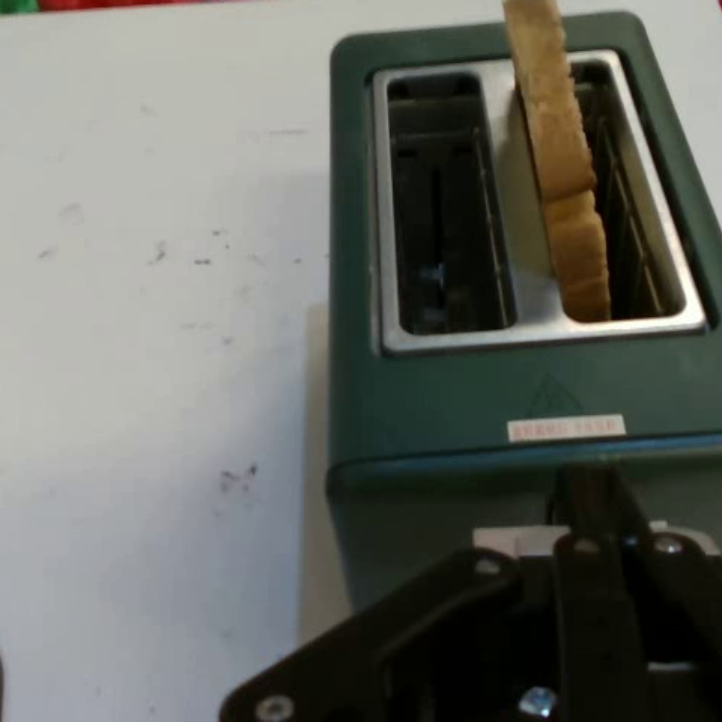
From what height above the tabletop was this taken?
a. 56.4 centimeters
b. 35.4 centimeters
b
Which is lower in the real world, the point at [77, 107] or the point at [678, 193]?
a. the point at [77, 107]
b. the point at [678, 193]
a
